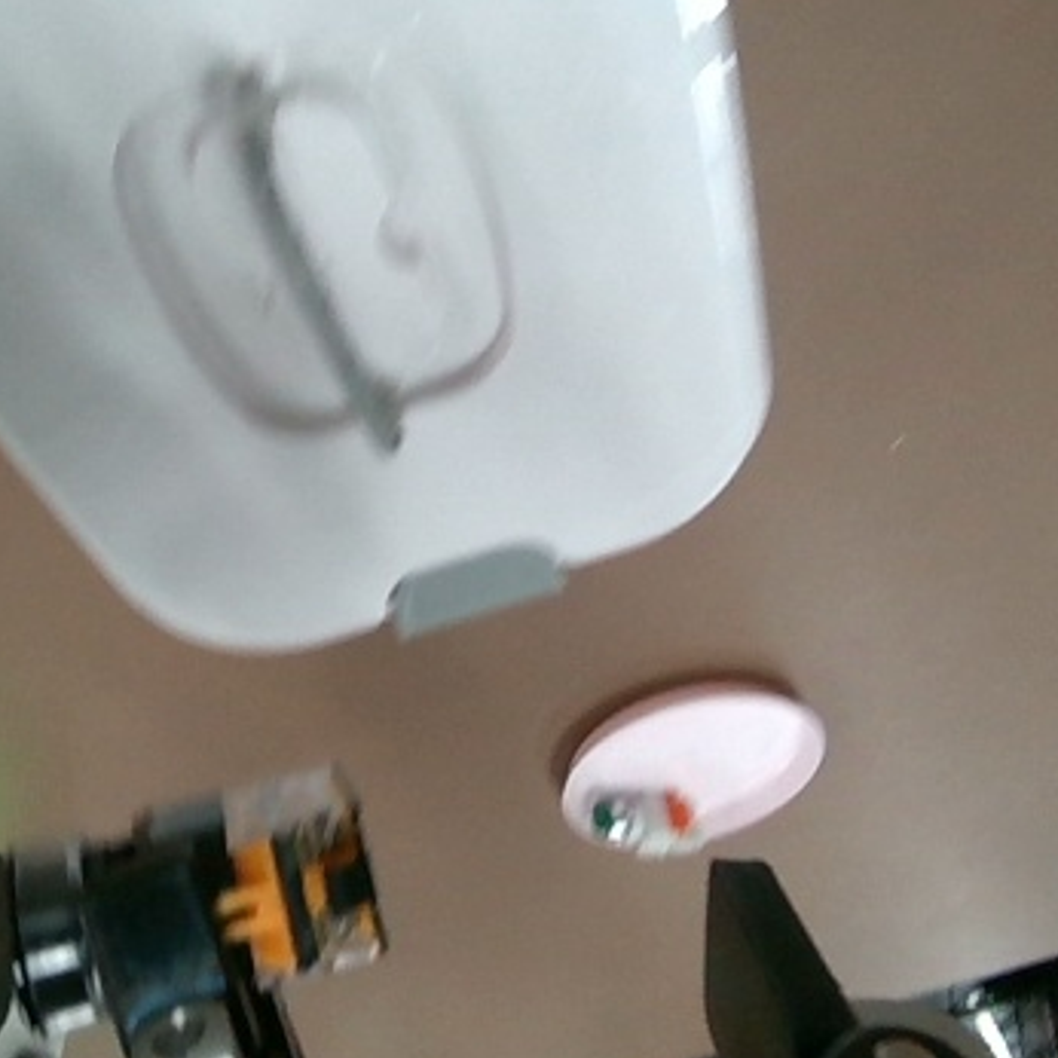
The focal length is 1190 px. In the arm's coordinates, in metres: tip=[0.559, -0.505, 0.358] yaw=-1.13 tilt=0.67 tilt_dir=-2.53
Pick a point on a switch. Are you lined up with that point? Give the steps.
Switch: at (285, 869)
Going straight down, the gripper lands at: (274, 181)
Offset right in the image: about -0.014 m
Offset up in the image: about -0.060 m
Image right, in the arm's axes = (cos(yaw), sin(yaw)) = (cos(-1.13), sin(-1.13)) = (0.427, -0.904)
Image up, in the arm's axes = (-sin(yaw), cos(yaw)) = (0.904, 0.427)
Move = offset right * image right + offset up * image up = -0.014 * (0.427, -0.904) + (-0.060) * (0.904, 0.427) = (-0.060, -0.013) m
Target = tip + move = (0.559, -0.505) + (-0.060, -0.013) = (0.499, -0.518) m
Distance to move = sqrt((-0.060)^2 + (-0.013)^2) = 0.061 m
Lined up (within 0.02 m)? 0.061 >= 0.02, so no
